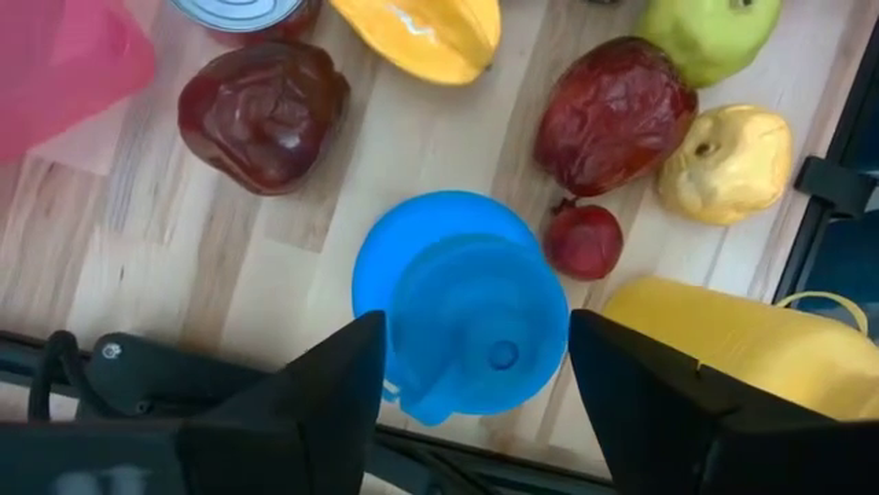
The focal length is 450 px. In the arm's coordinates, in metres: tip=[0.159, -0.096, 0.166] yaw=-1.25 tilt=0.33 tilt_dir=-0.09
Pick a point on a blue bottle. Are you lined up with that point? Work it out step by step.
Blue bottle: pixel (462, 319)
Going straight down, the gripper lands at: (483, 329)
Gap right in the image: about -0.007 m
Gap up in the image: about 0.003 m
Image right, in the arm's axes = (cos(yaw), sin(yaw)) = (cos(-1.25), sin(-1.25)) = (0.315, -0.949)
Image up, in the arm's axes = (-sin(yaw), cos(yaw)) = (0.949, 0.315)
Move = gap right * image right + gap up * image up = -0.007 * (0.315, -0.949) + 0.003 * (0.949, 0.315) = (0.001, 0.008) m
Target = tip + move = (0.159, -0.096) + (0.001, 0.008) = (0.160, -0.088) m
Length of the move = sqrt(0.001^2 + 0.008^2) = 0.008 m
Lined up (within 0.02 m)? 0.008 < 0.02, so yes
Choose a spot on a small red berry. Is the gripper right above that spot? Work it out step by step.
Small red berry: pixel (584, 239)
Going straight down, the gripper lands at: (483, 329)
Gap right in the image: about 0.093 m
Gap up in the image: about 0.019 m
Image right, in the arm's axes = (cos(yaw), sin(yaw)) = (cos(-1.25), sin(-1.25)) = (0.315, -0.949)
Image up, in the arm's axes = (-sin(yaw), cos(yaw)) = (0.949, 0.315)
Move = gap right * image right + gap up * image up = 0.093 * (0.315, -0.949) + 0.019 * (0.949, 0.315) = (0.047, -0.082) m
Target = tip + move = (0.159, -0.096) + (0.047, -0.082) = (0.206, -0.178) m
Length of the move = sqrt(0.047^2 + (-0.082)^2) = 0.095 m
Lined up (within 0.02 m)? 0.095 >= 0.02, so no
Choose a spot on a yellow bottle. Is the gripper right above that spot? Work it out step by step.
Yellow bottle: pixel (749, 349)
Going straight down, the gripper lands at: (483, 329)
Gap right in the image: about 0.133 m
Gap up in the image: about -0.028 m
Image right, in the arm's axes = (cos(yaw), sin(yaw)) = (cos(-1.25), sin(-1.25)) = (0.315, -0.949)
Image up, in the arm's axes = (-sin(yaw), cos(yaw)) = (0.949, 0.315)
Move = gap right * image right + gap up * image up = 0.133 * (0.315, -0.949) + (-0.028) * (0.949, 0.315) = (0.015, -0.135) m
Target = tip + move = (0.159, -0.096) + (0.015, -0.135) = (0.174, -0.231) m
Length of the move = sqrt(0.015^2 + (-0.135)^2) = 0.136 m
Lined up (within 0.02 m)? 0.136 >= 0.02, so no
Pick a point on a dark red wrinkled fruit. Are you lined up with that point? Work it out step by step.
Dark red wrinkled fruit: pixel (263, 112)
Going straight down, the gripper lands at: (483, 329)
Gap right in the image: about -0.079 m
Gap up in the image: about 0.080 m
Image right, in the arm's axes = (cos(yaw), sin(yaw)) = (cos(-1.25), sin(-1.25)) = (0.315, -0.949)
Image up, in the arm's axes = (-sin(yaw), cos(yaw)) = (0.949, 0.315)
Move = gap right * image right + gap up * image up = -0.079 * (0.315, -0.949) + 0.080 * (0.949, 0.315) = (0.051, 0.100) m
Target = tip + move = (0.159, -0.096) + (0.051, 0.100) = (0.210, 0.004) m
Length of the move = sqrt(0.051^2 + 0.100^2) = 0.112 m
Lined up (within 0.02 m)? 0.112 >= 0.02, so no
